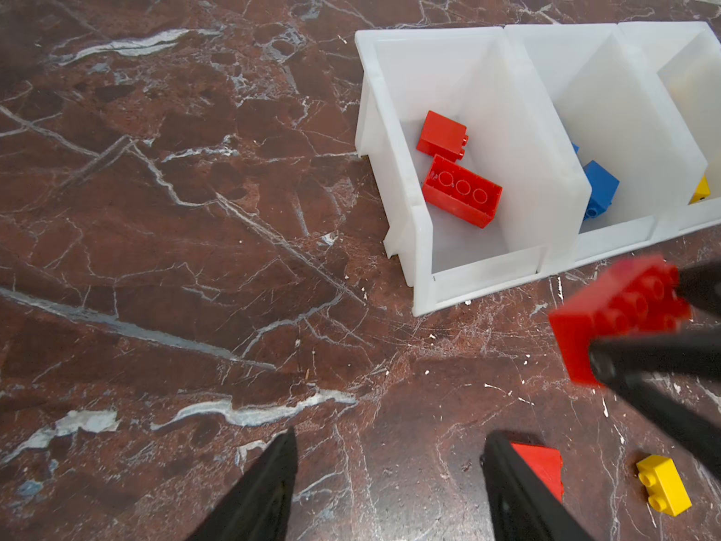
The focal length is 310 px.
Relative to where the hand is now, is the small yellow brick at <659, 476> left or right? Reply in plain English.
=> It's right for the small yellow brick at <659, 476>.
Along the gripper's pointing direction, would the blue brick at <604, 182> lie beyond a 10 centimeters advance? (Y/N)
=> Y.
Work out how much the end effector should move sideways and vertically to point at the blue brick at <604, 182>. [cm] Reply in plain English.
=> Go 19.8 centimeters right and 3.1 centimeters up.
how far away is the small yellow brick at <659, 476> from the camera in this shot
[cm] Reply in plain English.
=> Depth: 23.4 centimeters.
